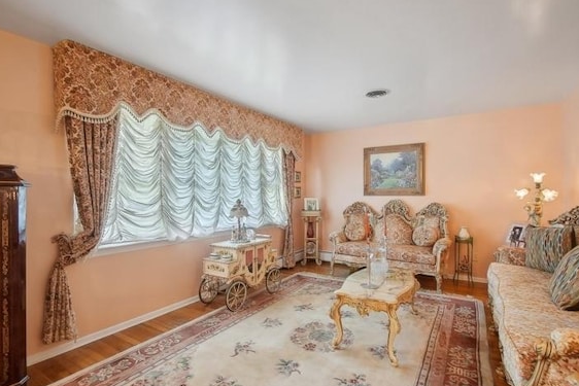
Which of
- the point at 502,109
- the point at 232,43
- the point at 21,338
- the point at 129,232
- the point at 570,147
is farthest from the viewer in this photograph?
the point at 502,109

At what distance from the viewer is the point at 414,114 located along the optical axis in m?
4.61

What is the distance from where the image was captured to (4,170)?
6.34 feet

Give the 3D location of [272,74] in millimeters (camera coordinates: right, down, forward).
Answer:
(-177, -1262, 3159)

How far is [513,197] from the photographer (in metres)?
4.22

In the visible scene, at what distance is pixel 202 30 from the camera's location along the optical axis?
7.64ft

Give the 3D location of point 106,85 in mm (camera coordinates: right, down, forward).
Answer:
(-1660, -972, 2728)

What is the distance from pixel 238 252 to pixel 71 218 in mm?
1630

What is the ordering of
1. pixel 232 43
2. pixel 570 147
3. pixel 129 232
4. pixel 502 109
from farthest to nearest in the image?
pixel 502 109, pixel 570 147, pixel 129 232, pixel 232 43

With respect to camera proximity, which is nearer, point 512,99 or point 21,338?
point 21,338

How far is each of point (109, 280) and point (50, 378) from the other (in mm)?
872

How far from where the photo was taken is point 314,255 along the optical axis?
570cm

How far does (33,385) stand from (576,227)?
4.82m

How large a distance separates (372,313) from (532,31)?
2.94 meters

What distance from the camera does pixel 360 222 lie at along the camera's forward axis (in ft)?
16.8

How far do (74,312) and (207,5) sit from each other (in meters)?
2.74

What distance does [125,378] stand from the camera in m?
2.13

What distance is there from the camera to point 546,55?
2.64 metres

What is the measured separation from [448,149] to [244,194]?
337cm

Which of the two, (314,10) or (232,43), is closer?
(314,10)

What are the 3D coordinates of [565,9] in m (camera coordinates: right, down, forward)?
(1.91, -1.26, 2.00)

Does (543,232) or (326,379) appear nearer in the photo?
(326,379)

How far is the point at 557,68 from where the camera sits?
115 inches
